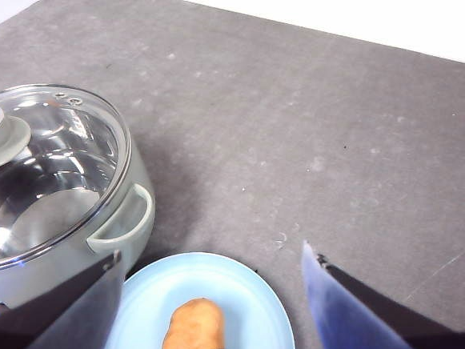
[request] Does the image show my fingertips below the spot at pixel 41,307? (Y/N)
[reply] N
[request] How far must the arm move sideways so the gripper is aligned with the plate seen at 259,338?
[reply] right 0.9cm
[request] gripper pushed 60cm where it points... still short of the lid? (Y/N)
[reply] N
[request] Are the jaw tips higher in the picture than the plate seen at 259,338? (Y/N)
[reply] Y
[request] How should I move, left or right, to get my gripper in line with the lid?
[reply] left
